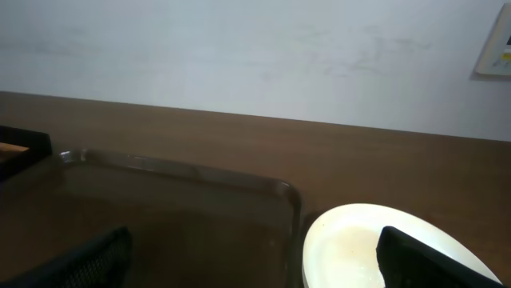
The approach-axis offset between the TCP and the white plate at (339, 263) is 13.1 centimeters.
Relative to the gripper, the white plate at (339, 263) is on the right.
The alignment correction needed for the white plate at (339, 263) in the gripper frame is 9.4 centimeters to the right and 16.6 centimeters down.
